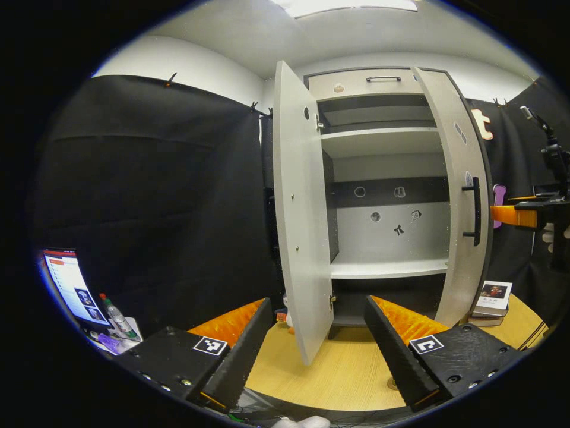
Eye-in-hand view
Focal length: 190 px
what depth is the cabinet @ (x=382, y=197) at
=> About 71.8 cm.
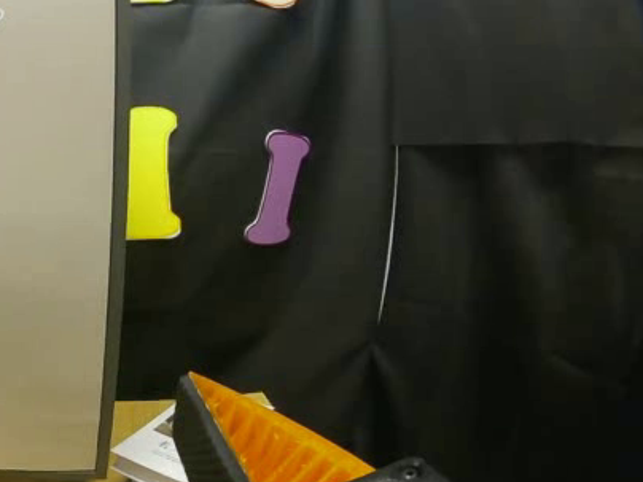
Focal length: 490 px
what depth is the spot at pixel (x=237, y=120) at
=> About 105.9 cm.
